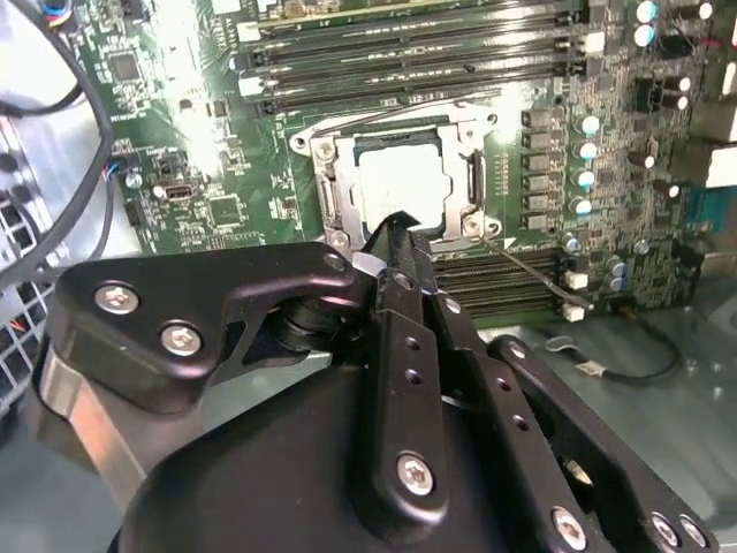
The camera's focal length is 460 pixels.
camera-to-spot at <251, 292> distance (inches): 4
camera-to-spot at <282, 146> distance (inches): 9
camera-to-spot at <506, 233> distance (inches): 10
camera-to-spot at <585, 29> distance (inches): 8
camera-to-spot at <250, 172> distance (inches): 9
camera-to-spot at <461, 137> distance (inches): 9
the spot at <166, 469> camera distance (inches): 2
